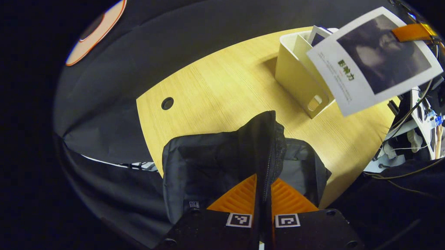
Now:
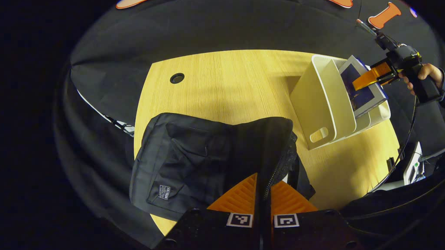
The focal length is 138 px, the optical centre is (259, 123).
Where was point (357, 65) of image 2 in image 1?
[322, 33]
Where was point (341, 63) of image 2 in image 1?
[308, 35]
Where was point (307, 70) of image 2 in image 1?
[280, 50]
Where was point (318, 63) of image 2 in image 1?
[287, 42]
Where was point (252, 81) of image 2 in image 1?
[236, 78]
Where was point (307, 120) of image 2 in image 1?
[299, 94]
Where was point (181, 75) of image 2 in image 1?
[170, 99]
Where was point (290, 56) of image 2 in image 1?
[260, 42]
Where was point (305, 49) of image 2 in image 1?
[270, 31]
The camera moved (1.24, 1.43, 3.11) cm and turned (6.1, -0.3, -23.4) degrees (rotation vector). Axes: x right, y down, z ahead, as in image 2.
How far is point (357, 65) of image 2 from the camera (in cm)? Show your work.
Same point in image 1: (322, 33)
Lens distortion: too large to triangulate
Depth ≈ 28.0 cm
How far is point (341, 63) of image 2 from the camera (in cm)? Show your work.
Same point in image 1: (308, 35)
Lens distortion: too large to triangulate
Depth ≈ 33.5 cm
